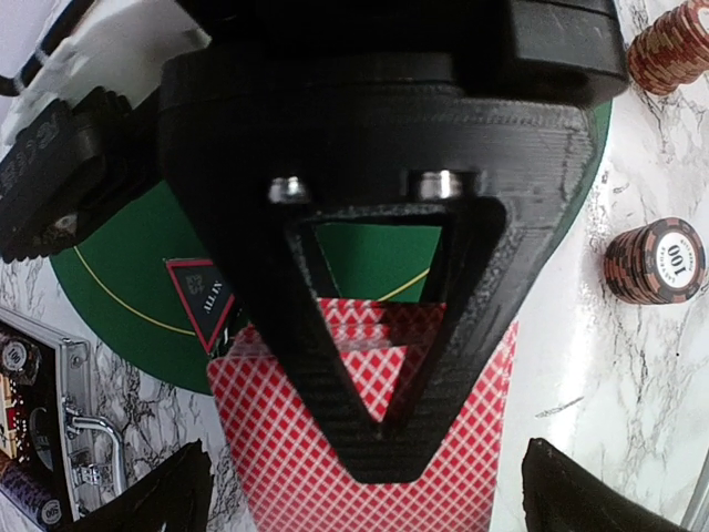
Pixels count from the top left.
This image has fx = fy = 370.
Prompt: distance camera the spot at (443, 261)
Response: 9 cm

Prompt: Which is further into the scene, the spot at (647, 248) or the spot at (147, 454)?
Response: the spot at (147, 454)

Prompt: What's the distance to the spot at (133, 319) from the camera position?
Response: 22 cm

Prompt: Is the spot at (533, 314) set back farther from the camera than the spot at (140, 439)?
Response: nope

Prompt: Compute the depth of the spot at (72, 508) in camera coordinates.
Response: 19 cm

